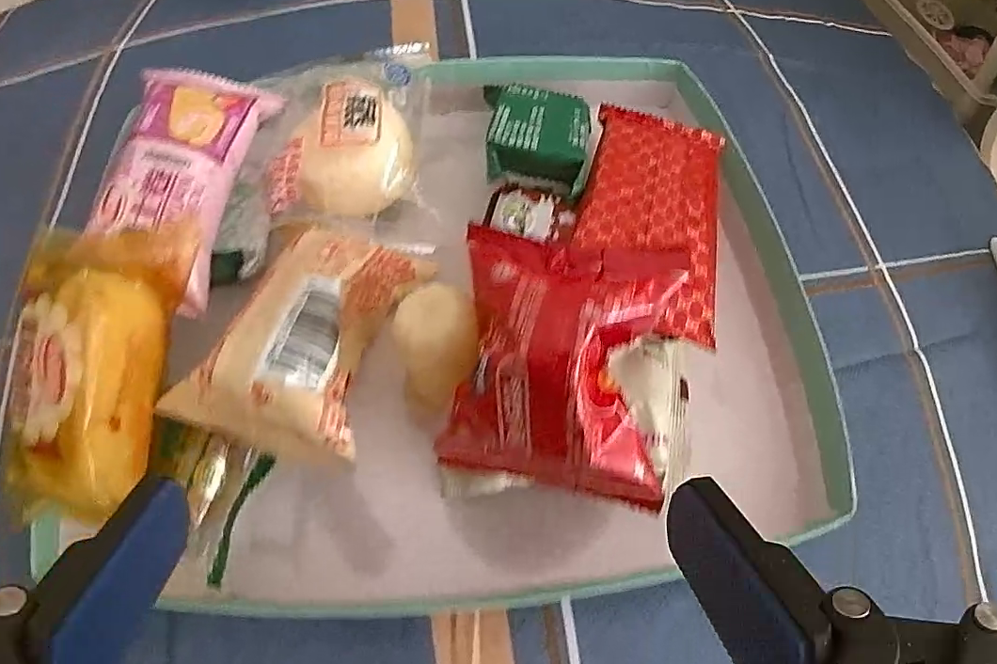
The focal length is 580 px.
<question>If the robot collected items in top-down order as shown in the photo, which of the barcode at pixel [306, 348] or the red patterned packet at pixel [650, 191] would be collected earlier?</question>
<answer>the red patterned packet</answer>
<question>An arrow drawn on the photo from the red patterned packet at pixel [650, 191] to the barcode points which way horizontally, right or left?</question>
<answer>left</answer>
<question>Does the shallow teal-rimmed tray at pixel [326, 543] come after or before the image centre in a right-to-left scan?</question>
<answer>after</answer>
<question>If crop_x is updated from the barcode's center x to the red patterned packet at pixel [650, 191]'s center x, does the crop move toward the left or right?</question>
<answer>right</answer>
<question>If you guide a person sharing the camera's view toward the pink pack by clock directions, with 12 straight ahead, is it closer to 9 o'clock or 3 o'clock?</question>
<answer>9 o'clock</answer>
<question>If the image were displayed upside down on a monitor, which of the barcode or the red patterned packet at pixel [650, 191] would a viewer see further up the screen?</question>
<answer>the barcode</answer>
